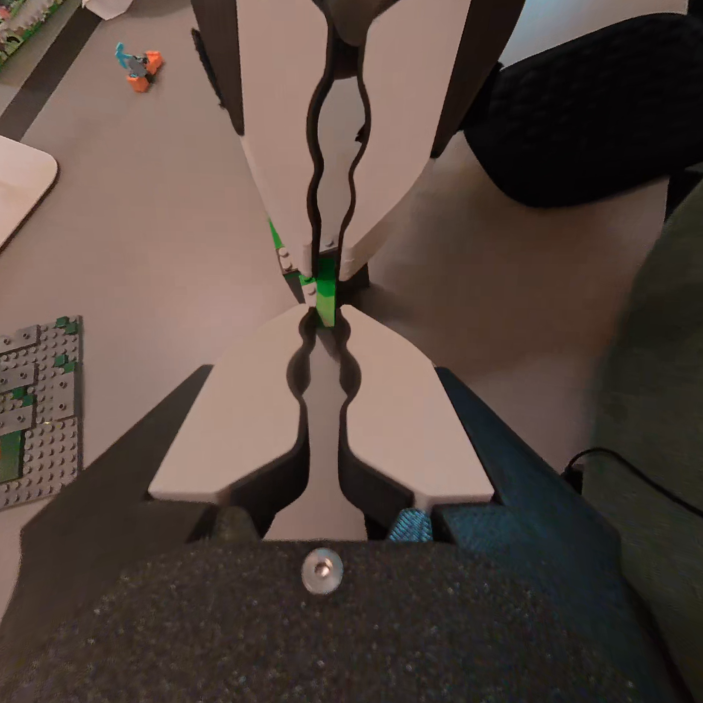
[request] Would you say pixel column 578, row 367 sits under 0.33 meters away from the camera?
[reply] Yep.
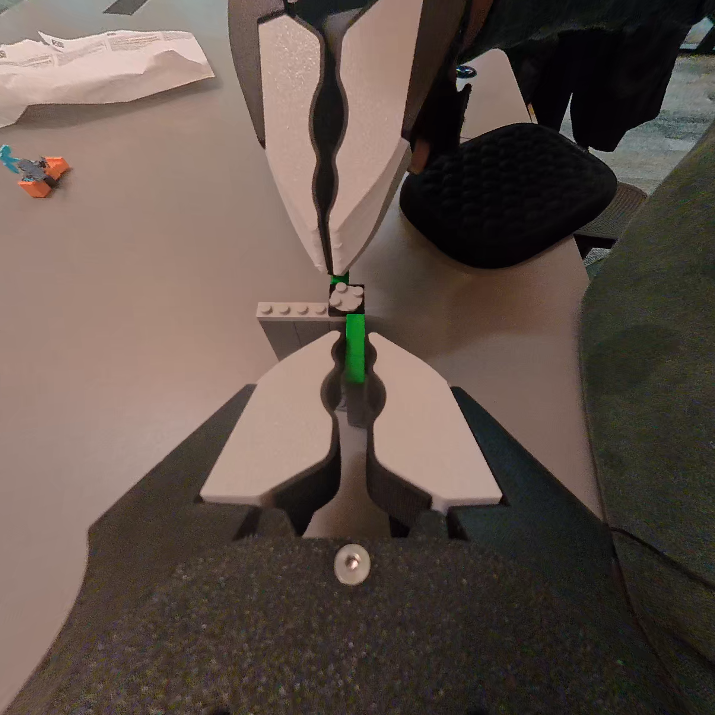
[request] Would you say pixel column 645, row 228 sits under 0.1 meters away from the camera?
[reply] Nope.
